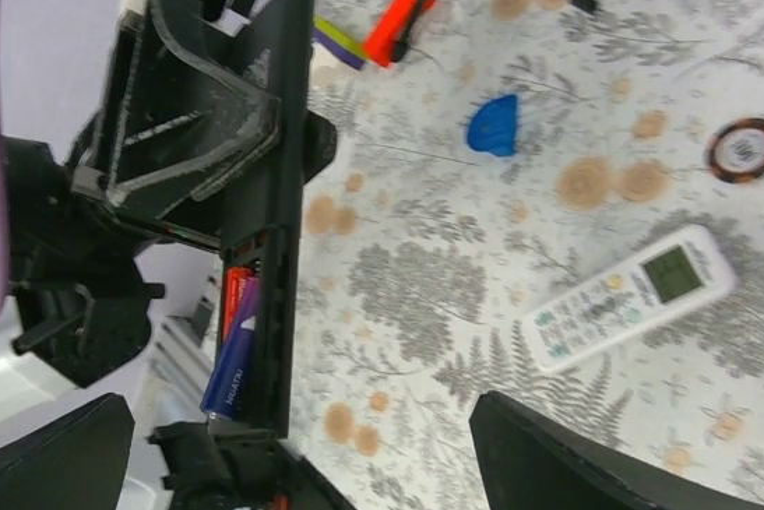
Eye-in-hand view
Q: 90 mm wide hole, the white remote pass or not
A: Yes.
Q: Quick one: depth of the white remote?
A: Around 369 mm.
